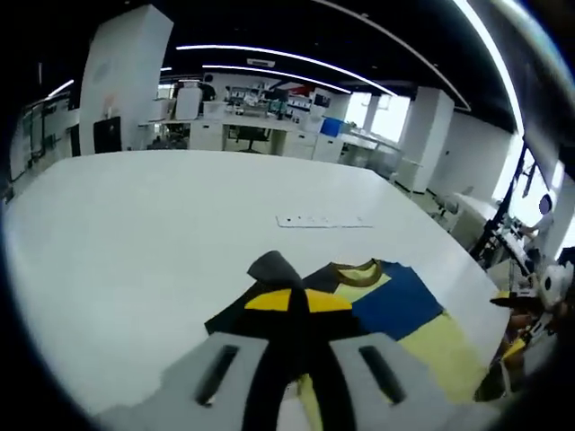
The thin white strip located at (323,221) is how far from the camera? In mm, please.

In camera coordinates, the thin white strip located at (323,221) has a depth of 526 mm.

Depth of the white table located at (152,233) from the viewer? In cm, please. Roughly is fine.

In camera coordinates, the white table located at (152,233) has a depth of 33 cm.

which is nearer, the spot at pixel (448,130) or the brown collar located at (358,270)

Of the two, the spot at pixel (448,130) and the brown collar located at (358,270), the one nearest the camera is the brown collar located at (358,270).

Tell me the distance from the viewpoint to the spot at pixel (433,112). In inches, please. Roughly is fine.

In this image, the depth of the spot at pixel (433,112) is roughly 119 in.

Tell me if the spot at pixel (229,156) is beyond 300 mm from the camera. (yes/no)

yes

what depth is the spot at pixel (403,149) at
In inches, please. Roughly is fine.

The spot at pixel (403,149) is at a depth of 158 in.

